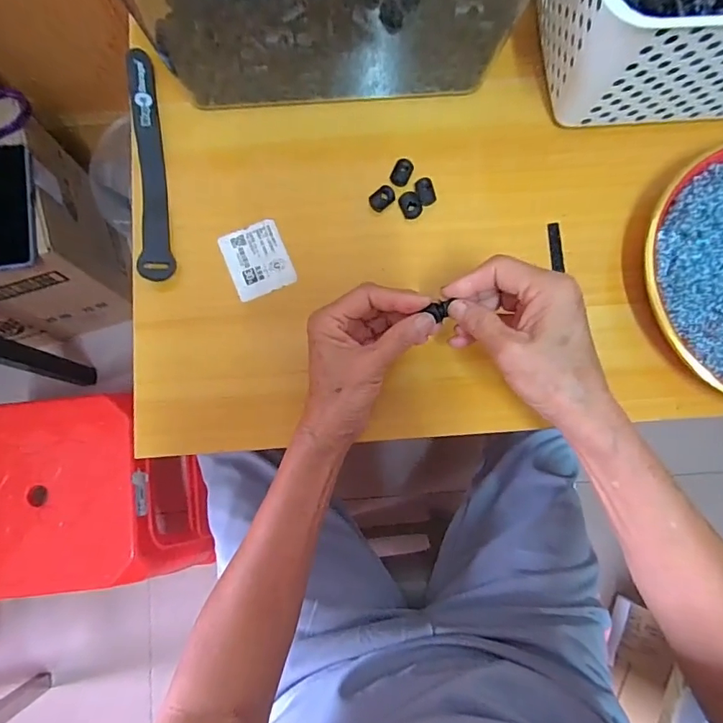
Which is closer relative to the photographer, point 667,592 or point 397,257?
point 667,592

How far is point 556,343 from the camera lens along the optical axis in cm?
27.2

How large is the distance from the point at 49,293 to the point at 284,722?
73.4cm

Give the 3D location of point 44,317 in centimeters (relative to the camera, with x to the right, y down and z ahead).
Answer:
(-55.3, -7.5, 81.2)

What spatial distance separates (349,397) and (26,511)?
20.60 inches

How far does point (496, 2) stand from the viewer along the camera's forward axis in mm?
348

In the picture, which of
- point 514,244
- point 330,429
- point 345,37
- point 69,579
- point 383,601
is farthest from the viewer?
point 69,579

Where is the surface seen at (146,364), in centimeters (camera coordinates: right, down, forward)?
(-17.1, 0.3, 37.0)

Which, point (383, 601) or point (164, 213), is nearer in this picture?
point (164, 213)

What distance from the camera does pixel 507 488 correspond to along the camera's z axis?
561 mm

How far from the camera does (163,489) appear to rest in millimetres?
827

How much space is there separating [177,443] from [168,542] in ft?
1.105

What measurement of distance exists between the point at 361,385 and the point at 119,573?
0.470 meters

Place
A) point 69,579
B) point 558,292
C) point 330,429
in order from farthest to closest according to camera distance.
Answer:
point 69,579 → point 330,429 → point 558,292

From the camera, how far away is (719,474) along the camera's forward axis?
2.843 ft

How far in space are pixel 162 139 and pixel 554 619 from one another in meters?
0.567

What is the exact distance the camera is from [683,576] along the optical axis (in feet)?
0.893

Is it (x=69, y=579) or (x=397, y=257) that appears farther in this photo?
(x=69, y=579)

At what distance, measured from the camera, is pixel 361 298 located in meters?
0.317

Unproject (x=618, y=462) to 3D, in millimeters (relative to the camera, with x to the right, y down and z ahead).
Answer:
(149, 60, 274)

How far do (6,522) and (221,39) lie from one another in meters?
0.599

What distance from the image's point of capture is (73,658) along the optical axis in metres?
0.801

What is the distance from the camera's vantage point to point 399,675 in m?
0.354
